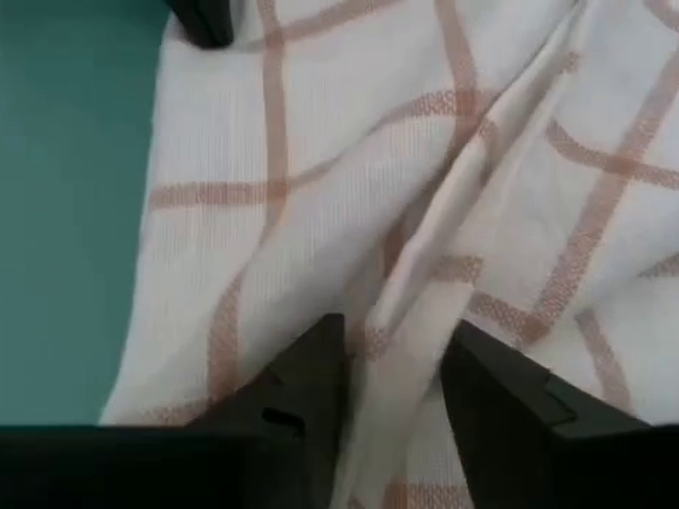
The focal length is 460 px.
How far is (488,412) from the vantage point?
7.2cm

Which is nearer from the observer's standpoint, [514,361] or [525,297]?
[514,361]

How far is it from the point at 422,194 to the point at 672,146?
7.0 cm

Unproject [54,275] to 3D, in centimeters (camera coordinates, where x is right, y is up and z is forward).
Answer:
(-8.9, -0.6, 14.4)

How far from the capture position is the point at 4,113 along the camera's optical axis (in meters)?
0.167

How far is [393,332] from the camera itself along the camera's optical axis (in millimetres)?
98

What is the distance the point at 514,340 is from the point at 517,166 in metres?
0.043

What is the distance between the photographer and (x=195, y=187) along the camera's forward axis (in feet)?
0.416

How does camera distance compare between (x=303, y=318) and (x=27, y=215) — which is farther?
(x=27, y=215)

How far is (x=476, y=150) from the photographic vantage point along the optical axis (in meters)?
0.110

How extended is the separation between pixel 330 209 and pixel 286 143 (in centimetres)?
3.4

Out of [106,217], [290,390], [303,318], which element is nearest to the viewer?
[290,390]

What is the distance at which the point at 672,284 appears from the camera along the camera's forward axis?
0.377 ft

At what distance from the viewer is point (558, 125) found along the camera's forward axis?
120 millimetres

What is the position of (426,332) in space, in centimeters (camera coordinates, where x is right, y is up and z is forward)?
(1.9, -1.7, 9.7)

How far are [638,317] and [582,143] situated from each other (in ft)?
0.155

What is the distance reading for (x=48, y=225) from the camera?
5.88 inches

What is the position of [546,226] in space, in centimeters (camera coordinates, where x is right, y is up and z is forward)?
(5.1, 0.7, 11.1)

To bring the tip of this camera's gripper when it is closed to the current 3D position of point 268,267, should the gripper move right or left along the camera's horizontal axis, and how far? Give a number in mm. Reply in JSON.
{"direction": "left", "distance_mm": 30}

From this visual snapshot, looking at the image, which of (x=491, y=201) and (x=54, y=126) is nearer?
(x=491, y=201)

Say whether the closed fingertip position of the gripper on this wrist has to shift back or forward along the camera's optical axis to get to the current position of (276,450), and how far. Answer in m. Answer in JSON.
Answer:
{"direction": "back", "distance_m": 0.064}

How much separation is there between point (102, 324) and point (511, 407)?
118 millimetres

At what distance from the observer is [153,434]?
0.034 metres

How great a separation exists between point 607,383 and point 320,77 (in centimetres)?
11.4

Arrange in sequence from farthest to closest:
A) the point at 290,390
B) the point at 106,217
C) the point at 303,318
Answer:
the point at 106,217 → the point at 303,318 → the point at 290,390

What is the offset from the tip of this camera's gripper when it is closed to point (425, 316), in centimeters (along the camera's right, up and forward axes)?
(0.5, 0.6, -1.1)

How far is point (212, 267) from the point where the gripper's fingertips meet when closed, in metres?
0.050
